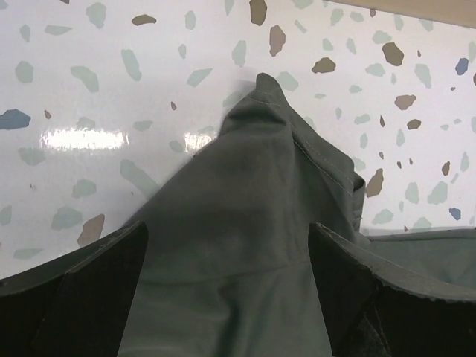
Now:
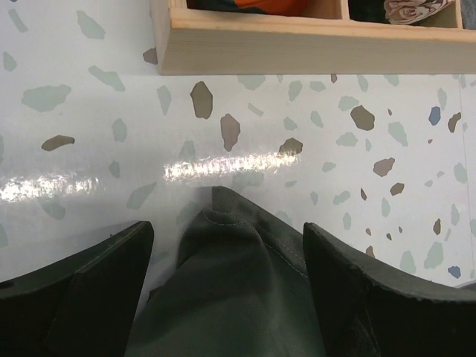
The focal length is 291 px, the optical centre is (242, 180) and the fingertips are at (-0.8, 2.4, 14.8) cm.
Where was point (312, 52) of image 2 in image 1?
out of view
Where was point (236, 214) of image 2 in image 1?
[273, 98]
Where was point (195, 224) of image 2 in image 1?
[238, 105]
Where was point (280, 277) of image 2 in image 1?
[300, 169]
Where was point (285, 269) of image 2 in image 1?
[305, 162]
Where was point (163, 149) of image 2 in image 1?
[221, 43]
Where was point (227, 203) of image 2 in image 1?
[268, 86]
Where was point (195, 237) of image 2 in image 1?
[237, 115]
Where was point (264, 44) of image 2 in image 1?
out of view
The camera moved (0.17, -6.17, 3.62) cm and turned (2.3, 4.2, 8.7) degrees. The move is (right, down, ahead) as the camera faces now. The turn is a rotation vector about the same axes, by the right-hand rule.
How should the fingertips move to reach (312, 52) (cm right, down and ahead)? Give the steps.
In image 1: out of view, so can't triangulate
Depth: about 14.7 cm
Right of the camera = (x - centre x) * depth / focal length = (312 - 242) * 14.7 / 291 = 3.5 cm
Down from the camera = (y - centre y) * depth / focal length = (52 - 180) * 14.7 / 291 = -6.5 cm
From the fingertips = (right, down, depth) - fingertips = (3.5, -6.5, 14.7) - (-0.8, 2.4, 14.8) = (4.3, -8.9, -0.1) cm
Is that point where the fingertips would close? no
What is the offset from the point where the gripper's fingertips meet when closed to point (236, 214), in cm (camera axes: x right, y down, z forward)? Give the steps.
In image 1: (273, 98)
Lens distortion: small
Corrected for the turn = (273, 98) rotated by (-2.3, -4.2, -8.7) degrees = (240, 109)
Shift in y = 109 - 214 = -105 px
Pixels from centre = 109 - 180 = -71 px
Depth = (focal length * move down - pixels from centre * move ahead) / shift = (291 * (-6.17) - (-71) * 3.62) / (-105) = (-1795.47 - (-257.02)) / (-105) = -1538.45 / (-105) = 14.7 cm
Right of the camera = (x - centre x) * depth / focal length = (236 - 242) * 14.7 / 291 = -0.3 cm
Down from the camera = (y - centre y) * depth / focal length = (214 - 180) * 14.7 / 291 = 1.7 cm
From the fingertips = (right, down, depth) - fingertips = (-0.3, 1.7, 14.7) - (-0.8, 2.4, 14.8) = (0.5, -0.7, -0.1) cm
Is that point where the fingertips would close? yes
